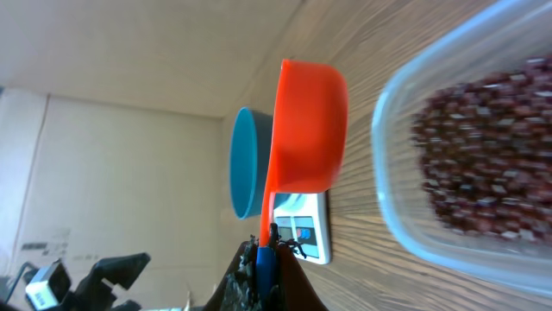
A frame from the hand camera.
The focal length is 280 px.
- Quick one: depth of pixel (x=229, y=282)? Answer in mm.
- 65 mm
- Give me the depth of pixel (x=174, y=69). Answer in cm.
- 73.6 cm
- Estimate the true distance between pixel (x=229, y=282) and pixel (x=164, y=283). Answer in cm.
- 114.6 cm
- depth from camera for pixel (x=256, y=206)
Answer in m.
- 0.366 m
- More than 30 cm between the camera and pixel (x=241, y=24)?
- yes
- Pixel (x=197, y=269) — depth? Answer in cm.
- 109.1 cm
